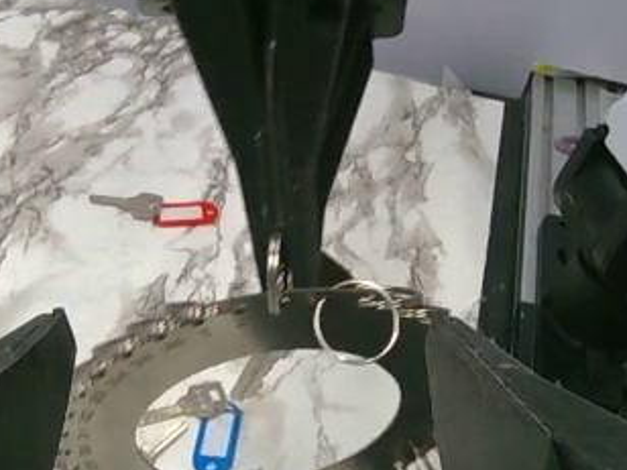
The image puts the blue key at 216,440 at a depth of 44.4 cm.
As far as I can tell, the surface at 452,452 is 13.7 cm from the camera.
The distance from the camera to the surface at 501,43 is 74.8 cm.
